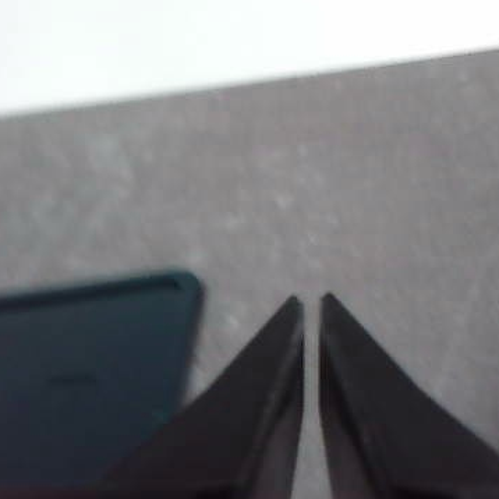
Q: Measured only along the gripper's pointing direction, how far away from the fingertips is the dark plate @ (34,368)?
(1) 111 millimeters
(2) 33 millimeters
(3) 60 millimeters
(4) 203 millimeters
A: (4) 203 millimeters
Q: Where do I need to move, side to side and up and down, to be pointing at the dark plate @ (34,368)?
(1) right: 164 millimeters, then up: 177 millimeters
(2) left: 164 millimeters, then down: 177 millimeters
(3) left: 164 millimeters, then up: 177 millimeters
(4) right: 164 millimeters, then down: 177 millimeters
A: (2) left: 164 millimeters, then down: 177 millimeters
